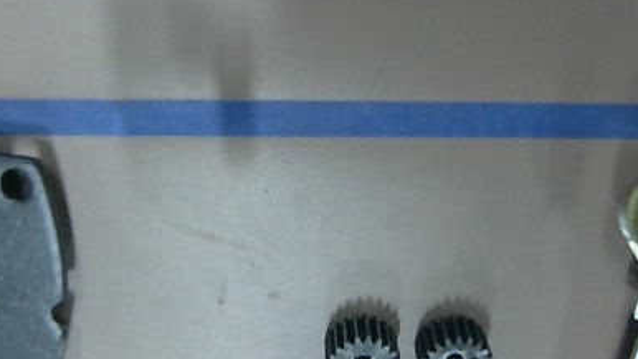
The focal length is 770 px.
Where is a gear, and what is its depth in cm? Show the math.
Position in the image: (453, 349)
Opposite edges: (417, 354), (491, 354)
Span in the image = 491 - 417 = 74 px
True span: about 2.1 cm
Depth = focal length * true span / span in the image = 770 * 2.1 / 74 = 21.9 cm
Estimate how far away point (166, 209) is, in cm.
20.4
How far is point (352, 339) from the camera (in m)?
0.217
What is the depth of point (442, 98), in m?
0.194
